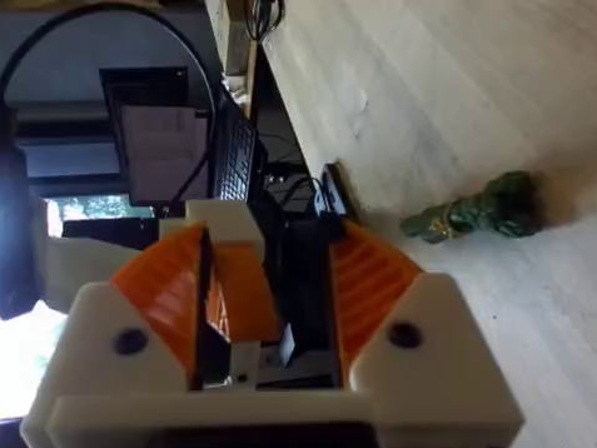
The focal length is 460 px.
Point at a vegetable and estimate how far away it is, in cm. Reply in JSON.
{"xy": [477, 212], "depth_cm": 24.7}
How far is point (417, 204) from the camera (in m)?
0.357
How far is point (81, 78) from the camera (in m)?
3.169
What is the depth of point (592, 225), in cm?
21.3
